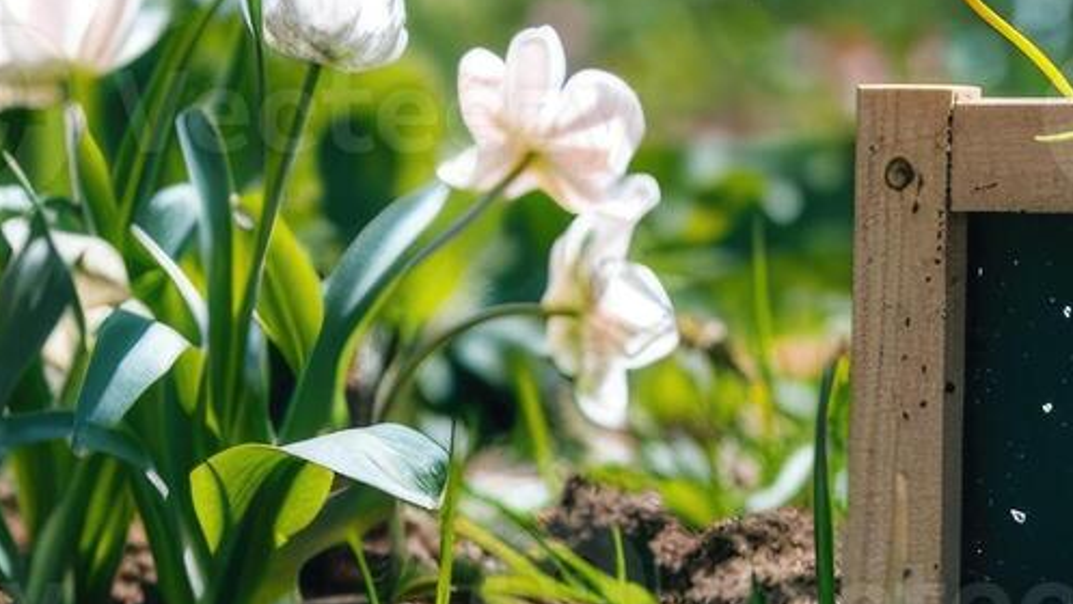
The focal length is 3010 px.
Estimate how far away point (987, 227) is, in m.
0.706
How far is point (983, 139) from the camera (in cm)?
69.8
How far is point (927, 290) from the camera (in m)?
0.698
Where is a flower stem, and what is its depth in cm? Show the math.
Location: (264, 236)
Opposite edges: (227, 421), (316, 63)
Size in pixels = sqrt((316 - 227)^2 + (421 - 63)^2) = 369 px
Physical size: about 8.9 cm
Depth = focal length * physical size / size in pixels = 3010 * 8.9 / 369 = 72.6 cm
